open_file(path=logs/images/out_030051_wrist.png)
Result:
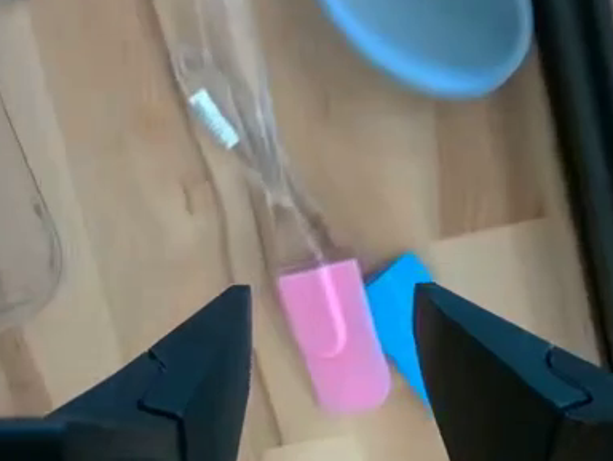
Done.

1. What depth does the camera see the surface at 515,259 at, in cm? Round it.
20
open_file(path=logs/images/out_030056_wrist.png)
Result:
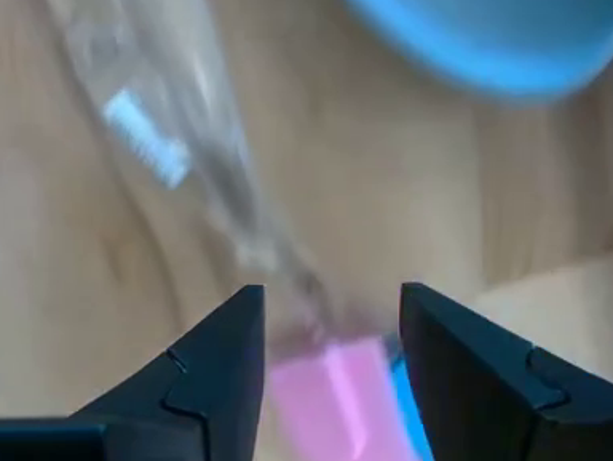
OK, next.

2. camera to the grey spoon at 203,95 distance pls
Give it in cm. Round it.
13
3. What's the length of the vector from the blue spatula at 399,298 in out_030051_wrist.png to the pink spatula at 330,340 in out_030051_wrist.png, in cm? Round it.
3
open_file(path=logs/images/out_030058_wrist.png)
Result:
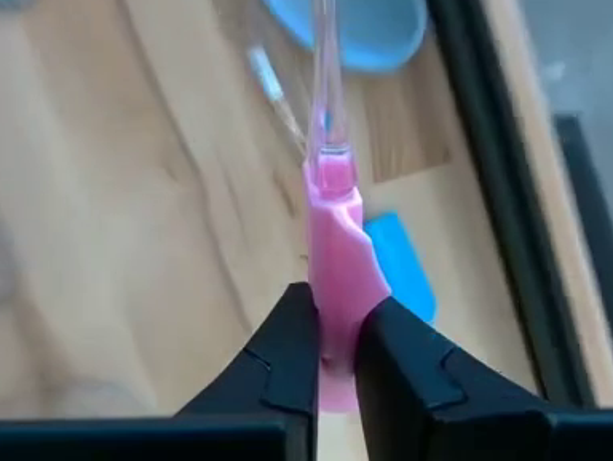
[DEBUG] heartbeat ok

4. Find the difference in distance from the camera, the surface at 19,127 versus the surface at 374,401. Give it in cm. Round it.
16
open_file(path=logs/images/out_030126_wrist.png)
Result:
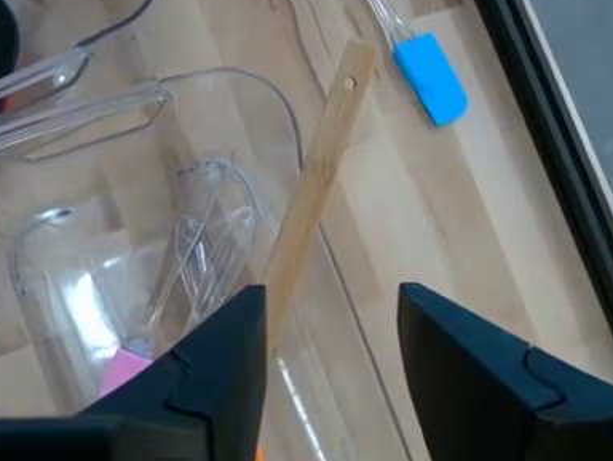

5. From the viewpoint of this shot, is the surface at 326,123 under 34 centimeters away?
Yes
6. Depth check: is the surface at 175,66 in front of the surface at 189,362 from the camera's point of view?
No
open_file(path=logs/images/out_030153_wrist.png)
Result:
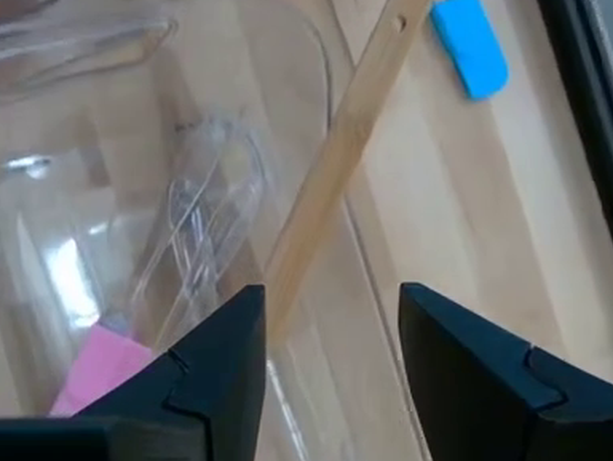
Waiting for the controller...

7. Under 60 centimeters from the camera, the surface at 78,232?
Yes
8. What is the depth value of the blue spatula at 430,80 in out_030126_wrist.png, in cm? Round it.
34
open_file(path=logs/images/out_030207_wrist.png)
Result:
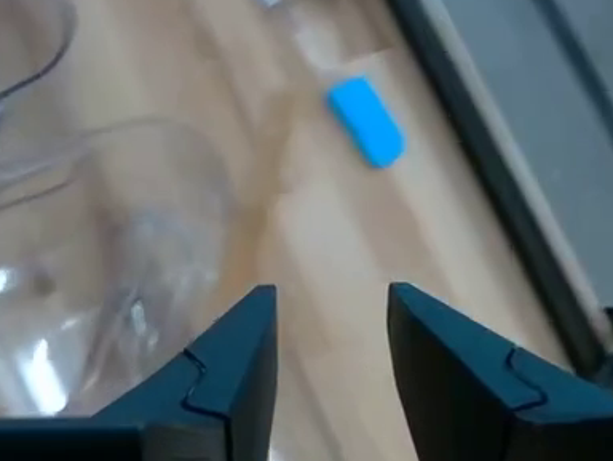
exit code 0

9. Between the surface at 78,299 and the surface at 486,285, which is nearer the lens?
surface at 78,299
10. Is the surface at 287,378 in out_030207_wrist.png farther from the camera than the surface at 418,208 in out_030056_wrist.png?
Yes
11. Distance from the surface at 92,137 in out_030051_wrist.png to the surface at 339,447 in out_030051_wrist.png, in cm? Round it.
16
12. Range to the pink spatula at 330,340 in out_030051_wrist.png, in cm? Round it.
20
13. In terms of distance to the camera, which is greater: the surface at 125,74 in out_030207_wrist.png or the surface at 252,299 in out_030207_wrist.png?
surface at 125,74 in out_030207_wrist.png
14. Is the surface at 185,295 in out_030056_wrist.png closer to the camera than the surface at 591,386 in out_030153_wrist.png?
No
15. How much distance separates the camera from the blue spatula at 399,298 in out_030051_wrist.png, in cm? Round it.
20
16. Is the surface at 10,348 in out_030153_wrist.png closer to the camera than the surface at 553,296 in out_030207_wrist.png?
Yes
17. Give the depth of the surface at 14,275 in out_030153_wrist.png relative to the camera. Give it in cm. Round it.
25
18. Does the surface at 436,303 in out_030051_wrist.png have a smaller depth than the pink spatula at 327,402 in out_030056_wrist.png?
Yes
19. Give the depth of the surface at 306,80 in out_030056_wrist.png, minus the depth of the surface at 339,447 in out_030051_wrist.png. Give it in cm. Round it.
-8
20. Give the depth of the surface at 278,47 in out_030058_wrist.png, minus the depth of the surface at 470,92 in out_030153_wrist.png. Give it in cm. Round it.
-6
